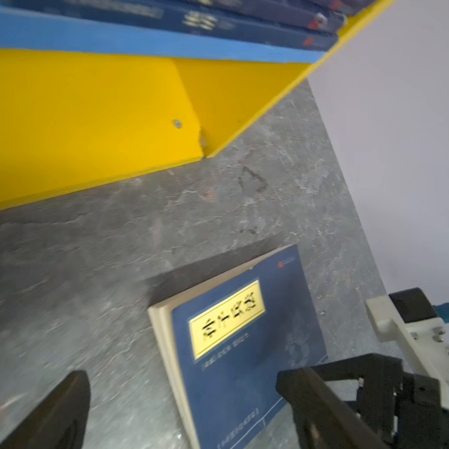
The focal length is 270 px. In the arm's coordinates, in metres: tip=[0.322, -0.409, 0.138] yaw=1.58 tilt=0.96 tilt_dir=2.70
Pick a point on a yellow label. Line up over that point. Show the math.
Yellow label: at (232, 313)
Going straight down, the gripper lands at: (93, 366)
Gap right in the picture ≈ 0.114 m
Gap up in the picture ≈ 0.038 m
Picture right, in the arm's axes = (cos(yaw), sin(yaw)) = (cos(1.58), sin(1.58)) = (-0.009, 1.000)
Picture up, in the arm's axes = (-sin(yaw), cos(yaw)) = (-1.000, -0.009)
Move = gap right × picture right + gap up × picture up = 0.114 × (-0.009, 1.000) + 0.038 × (-1.000, -0.009) = (-0.039, 0.114) m
Target = tip + move = (0.322, -0.409) + (-0.039, 0.114) = (0.283, -0.295) m
Length of the move = √((-0.039)² + 0.114²) = 0.120 m
Already lined up (within 0.02 m)? 0.120 ≥ 0.02, so no
